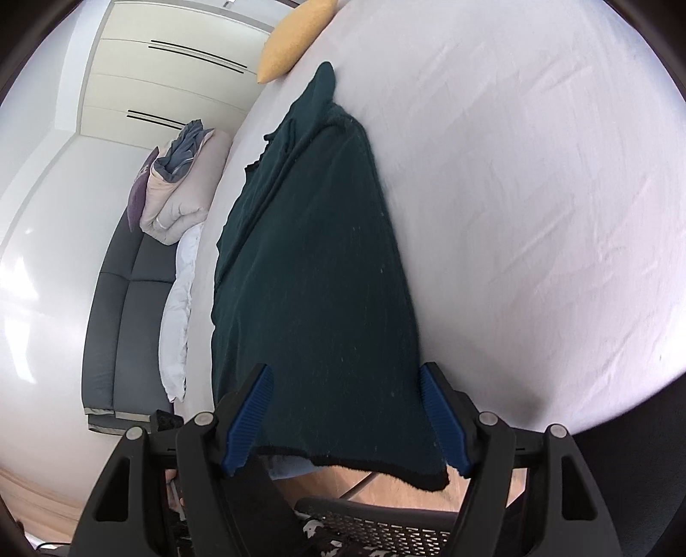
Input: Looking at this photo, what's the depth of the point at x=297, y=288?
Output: 22 centimetres
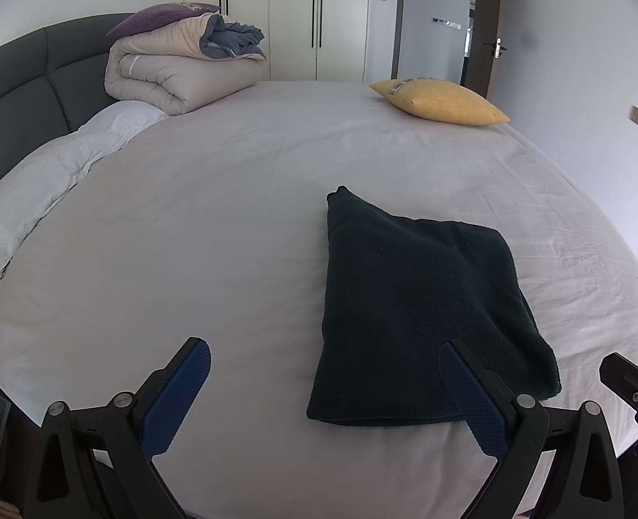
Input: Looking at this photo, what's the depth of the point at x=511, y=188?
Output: 52 centimetres
